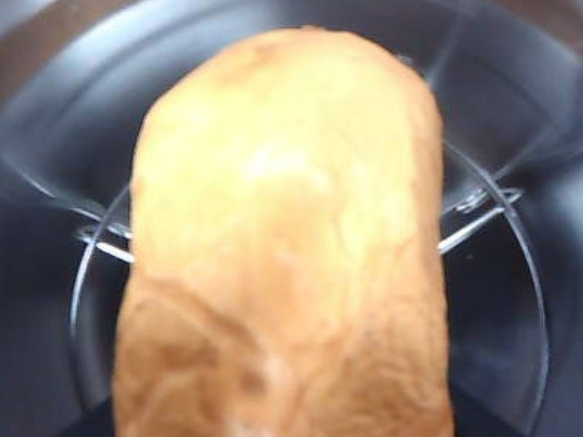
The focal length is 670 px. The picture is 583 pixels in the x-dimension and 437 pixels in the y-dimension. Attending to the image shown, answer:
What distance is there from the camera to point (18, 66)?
13.4 centimetres

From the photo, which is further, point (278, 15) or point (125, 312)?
point (278, 15)

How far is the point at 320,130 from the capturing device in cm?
8.5

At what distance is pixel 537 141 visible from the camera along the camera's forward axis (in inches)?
5.86

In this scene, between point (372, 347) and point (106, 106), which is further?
point (106, 106)

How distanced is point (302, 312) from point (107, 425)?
1.52 inches

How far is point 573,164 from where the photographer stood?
0.15 meters

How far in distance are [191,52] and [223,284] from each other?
0.08 metres

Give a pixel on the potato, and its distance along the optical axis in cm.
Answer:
(287, 308), 7.9 cm

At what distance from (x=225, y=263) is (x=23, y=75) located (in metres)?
0.08

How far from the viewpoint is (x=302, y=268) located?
80mm

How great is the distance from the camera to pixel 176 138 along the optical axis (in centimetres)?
8.9

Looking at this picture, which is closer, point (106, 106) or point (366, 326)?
point (366, 326)

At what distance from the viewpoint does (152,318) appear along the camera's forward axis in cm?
8.3

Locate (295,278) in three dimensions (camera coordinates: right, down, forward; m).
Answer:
(0.000, 0.007, 0.079)

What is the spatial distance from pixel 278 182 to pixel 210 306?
1.7cm

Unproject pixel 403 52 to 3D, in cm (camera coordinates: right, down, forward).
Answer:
(2.5, -3.6, 14.8)

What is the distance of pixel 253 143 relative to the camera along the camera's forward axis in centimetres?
8.4
